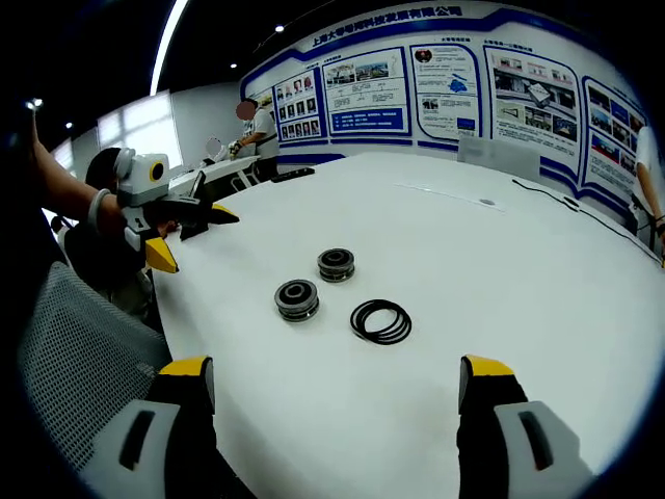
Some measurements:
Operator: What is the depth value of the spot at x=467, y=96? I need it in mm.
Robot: The camera is 1343 millimetres from the spot at x=467, y=96.
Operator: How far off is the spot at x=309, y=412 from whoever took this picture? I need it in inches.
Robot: That's 4.9 inches.
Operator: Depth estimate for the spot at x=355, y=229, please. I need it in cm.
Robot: Depth: 34.4 centimetres.
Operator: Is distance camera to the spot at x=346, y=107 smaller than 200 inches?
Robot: Yes
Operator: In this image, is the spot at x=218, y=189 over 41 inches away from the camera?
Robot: Yes
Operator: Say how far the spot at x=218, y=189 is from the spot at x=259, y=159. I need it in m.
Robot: I'd say 0.575 metres.
